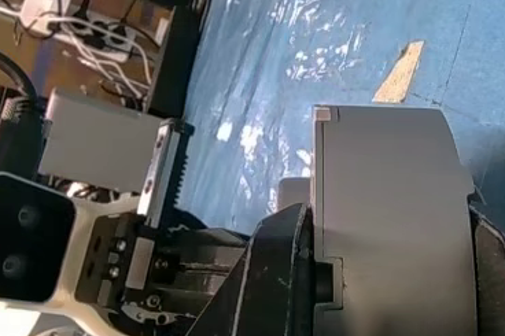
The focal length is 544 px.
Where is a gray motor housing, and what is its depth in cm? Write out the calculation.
Pixel: (388, 295)
Opposite edges: (319, 301), (475, 301)
Span in pixels = 475 - 319 = 156 px
Actual span ≈ 2.3 cm
Depth = focal length · actual span / span in pixels = 544 · 2.3 / 156 = 8.0 cm
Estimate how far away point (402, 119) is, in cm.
10.7
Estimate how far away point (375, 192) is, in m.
0.090
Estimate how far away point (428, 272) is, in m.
0.082
